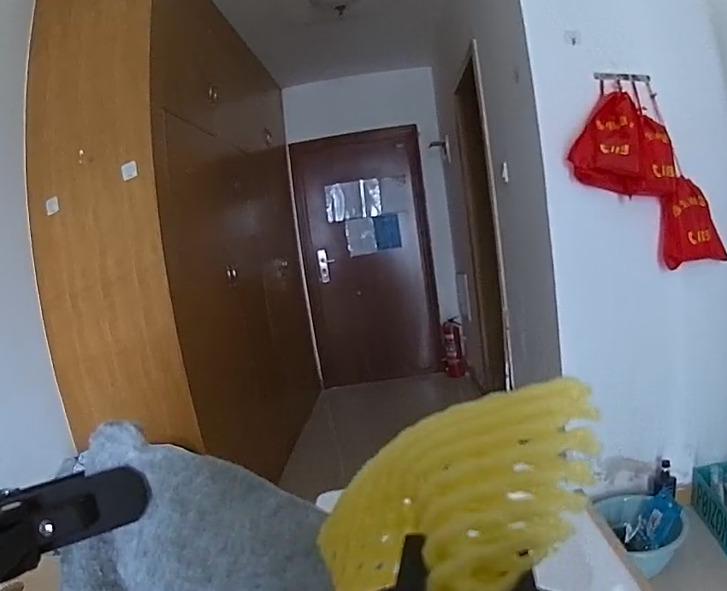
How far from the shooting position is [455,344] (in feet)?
13.240

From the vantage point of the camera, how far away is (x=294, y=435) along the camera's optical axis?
123.66 inches

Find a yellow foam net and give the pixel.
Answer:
[487, 467]

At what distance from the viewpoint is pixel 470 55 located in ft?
7.834

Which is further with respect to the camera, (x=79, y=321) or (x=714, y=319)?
(x=79, y=321)

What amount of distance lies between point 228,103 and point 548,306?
1.988 meters

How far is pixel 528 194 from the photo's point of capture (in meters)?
1.744

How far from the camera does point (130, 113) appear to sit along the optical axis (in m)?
1.699

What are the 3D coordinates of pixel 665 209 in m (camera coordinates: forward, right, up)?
(1.471, 0.937, 0.322)

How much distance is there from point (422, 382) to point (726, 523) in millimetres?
2841

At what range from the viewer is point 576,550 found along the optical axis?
0.238 meters

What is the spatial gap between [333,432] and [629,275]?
2.191 metres

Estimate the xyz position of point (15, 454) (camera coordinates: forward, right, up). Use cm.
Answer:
(146.0, -122.7, -44.2)

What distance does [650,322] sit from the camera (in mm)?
1553

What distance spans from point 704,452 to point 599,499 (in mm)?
457

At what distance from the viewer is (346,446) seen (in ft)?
9.711

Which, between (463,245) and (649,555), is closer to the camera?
(649,555)

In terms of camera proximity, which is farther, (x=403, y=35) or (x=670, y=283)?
(x=403, y=35)
